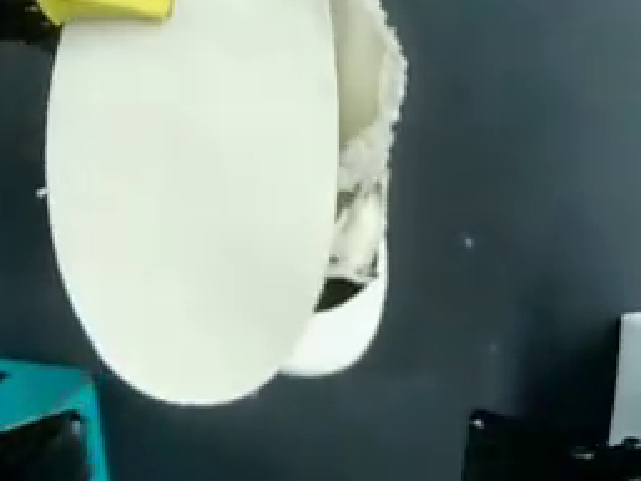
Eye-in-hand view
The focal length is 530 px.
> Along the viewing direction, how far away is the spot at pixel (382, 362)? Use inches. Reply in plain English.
The distance from the camera to the spot at pixel (382, 362) is 12.9 inches.
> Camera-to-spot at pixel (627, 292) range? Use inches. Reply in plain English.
By my estimate, the spot at pixel (627, 292) is 12.8 inches from the camera.
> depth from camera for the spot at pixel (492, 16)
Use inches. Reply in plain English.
The spot at pixel (492, 16) appears at a camera distance of 12.1 inches.
